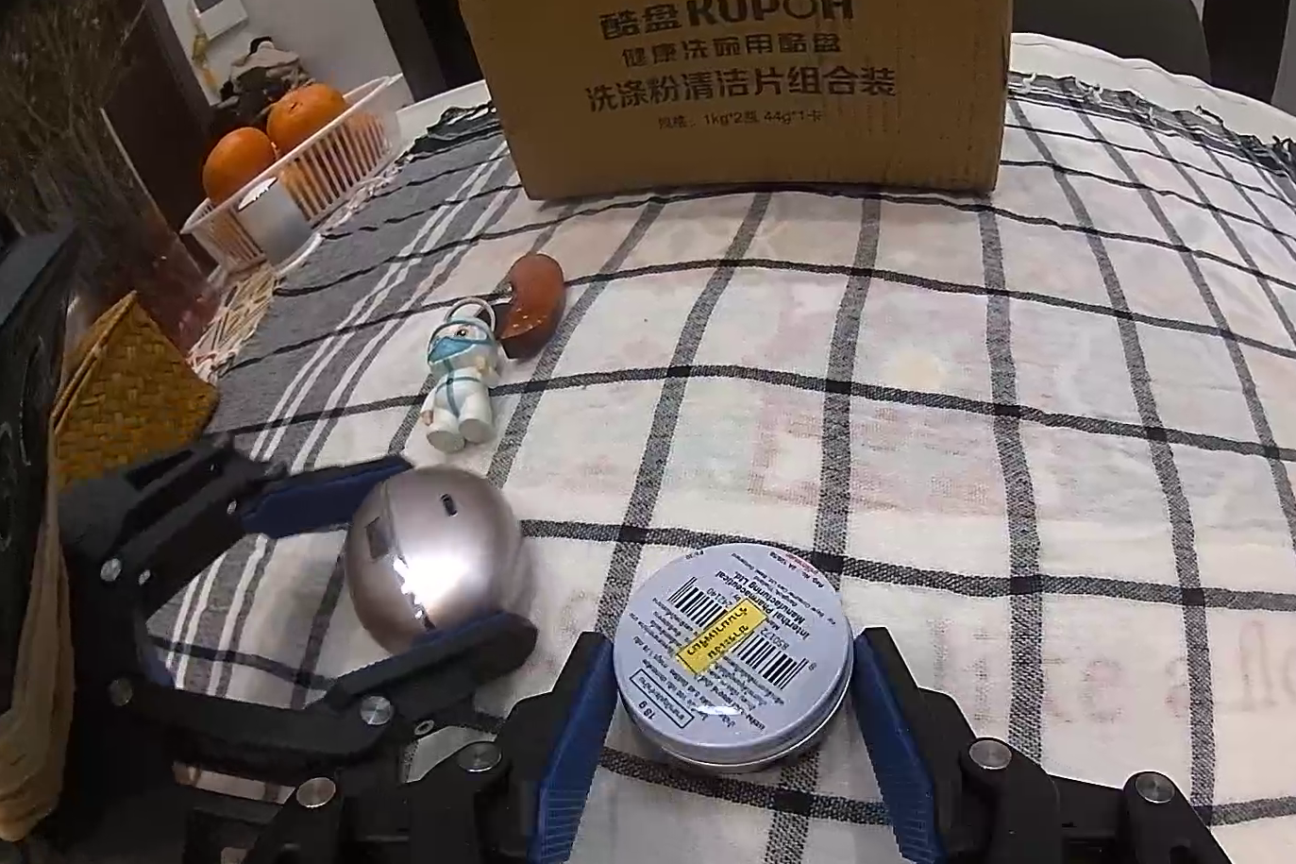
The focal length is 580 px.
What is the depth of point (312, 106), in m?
0.299
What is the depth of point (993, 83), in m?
0.168
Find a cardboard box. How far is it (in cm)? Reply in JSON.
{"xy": [751, 43], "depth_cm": 17.7}
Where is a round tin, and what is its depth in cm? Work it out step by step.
Position in the image: (734, 664)
Edge pixels: (618, 696), (847, 619)
Apparent size = sqrt((847 - 618)^2 + (696 - 619)^2) = 242 px
Actual size ≈ 4.8 cm
Depth = focal length * actual size / apparent size = 580 * 4.8 / 242 = 11.5 cm
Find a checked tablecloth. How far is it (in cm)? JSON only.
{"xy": [1053, 431], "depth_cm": 15.3}
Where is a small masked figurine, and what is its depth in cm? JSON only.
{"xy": [459, 393], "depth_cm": 17.6}
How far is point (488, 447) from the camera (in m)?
0.182
